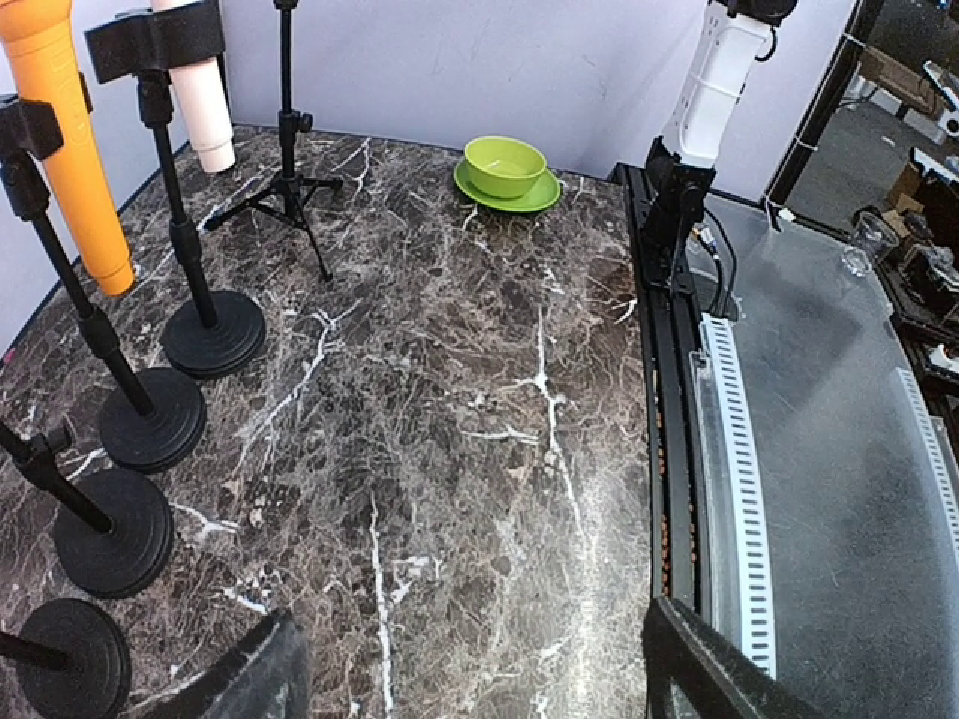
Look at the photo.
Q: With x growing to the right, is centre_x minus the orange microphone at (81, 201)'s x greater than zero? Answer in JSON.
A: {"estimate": "yes"}
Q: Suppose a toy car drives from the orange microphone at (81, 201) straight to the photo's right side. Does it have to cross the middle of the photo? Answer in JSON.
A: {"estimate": "yes"}
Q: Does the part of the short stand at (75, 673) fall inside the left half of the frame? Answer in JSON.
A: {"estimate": "yes"}
